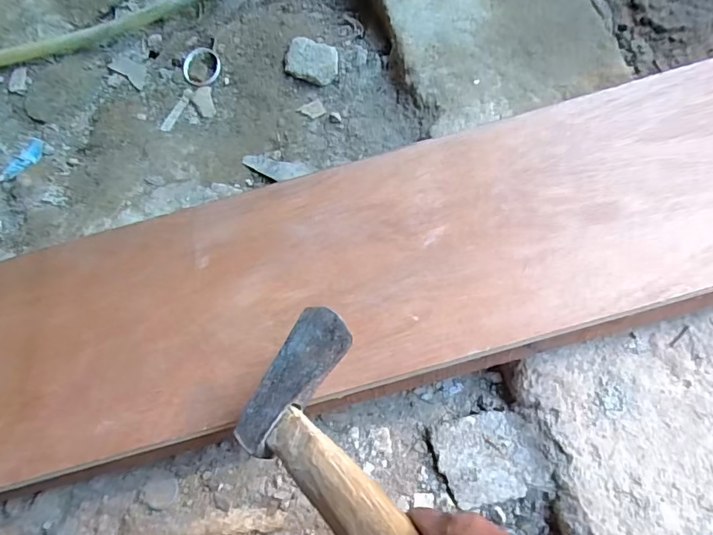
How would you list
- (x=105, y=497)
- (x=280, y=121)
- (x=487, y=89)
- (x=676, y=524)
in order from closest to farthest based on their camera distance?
(x=676, y=524), (x=105, y=497), (x=487, y=89), (x=280, y=121)

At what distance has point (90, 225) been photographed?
59.2cm

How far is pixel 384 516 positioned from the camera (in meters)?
0.278

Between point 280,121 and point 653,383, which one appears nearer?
point 653,383

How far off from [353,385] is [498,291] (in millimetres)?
152

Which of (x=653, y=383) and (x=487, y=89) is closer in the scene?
(x=653, y=383)

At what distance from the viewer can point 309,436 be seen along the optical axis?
33.2cm

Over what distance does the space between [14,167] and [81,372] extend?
385mm

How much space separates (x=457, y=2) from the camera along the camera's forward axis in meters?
0.637

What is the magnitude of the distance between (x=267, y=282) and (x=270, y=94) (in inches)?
12.36

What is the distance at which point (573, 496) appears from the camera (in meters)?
0.431

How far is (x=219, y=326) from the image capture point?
0.448 metres

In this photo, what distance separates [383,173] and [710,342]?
34.9 centimetres

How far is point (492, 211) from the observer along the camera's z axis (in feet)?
1.589

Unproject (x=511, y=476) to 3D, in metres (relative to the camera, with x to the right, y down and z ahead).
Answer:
(0.140, 0.190, 0.452)

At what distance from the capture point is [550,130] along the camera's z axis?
53.1 cm

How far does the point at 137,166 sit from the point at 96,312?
0.768ft

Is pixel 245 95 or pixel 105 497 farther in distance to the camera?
pixel 245 95

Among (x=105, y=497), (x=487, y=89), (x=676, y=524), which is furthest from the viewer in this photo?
(x=487, y=89)

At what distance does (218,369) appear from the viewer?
425 mm

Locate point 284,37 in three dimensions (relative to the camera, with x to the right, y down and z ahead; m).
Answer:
(-0.102, -0.323, 0.690)

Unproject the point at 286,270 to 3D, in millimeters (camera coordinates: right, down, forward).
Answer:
(-68, 3, 477)

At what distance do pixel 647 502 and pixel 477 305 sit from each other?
0.216 meters
